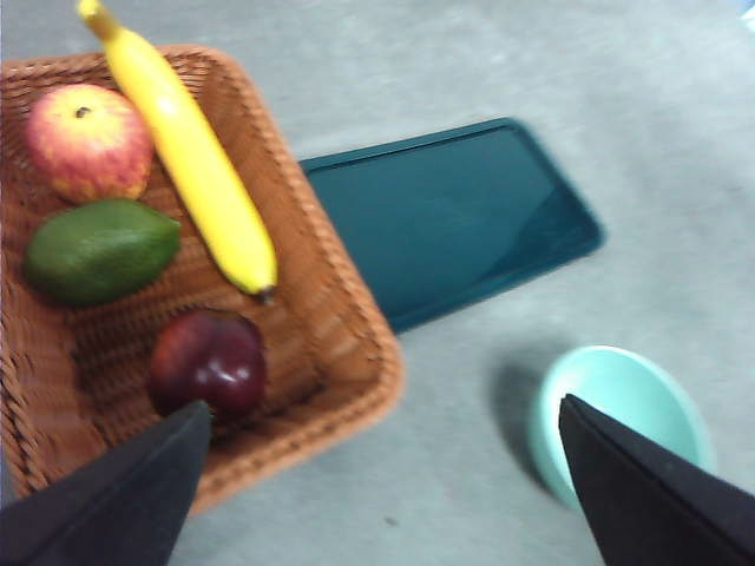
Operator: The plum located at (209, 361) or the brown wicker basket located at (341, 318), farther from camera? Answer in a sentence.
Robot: In terms of distance to the camera, between the plum located at (209, 361) and the brown wicker basket located at (341, 318) the larger belongs to the brown wicker basket.
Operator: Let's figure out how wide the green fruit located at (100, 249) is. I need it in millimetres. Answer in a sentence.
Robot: Side to side, the width of the green fruit located at (100, 249) is about 56 millimeters.
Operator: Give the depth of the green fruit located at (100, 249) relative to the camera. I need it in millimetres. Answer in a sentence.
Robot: By my estimate, the green fruit located at (100, 249) is 301 millimeters from the camera.
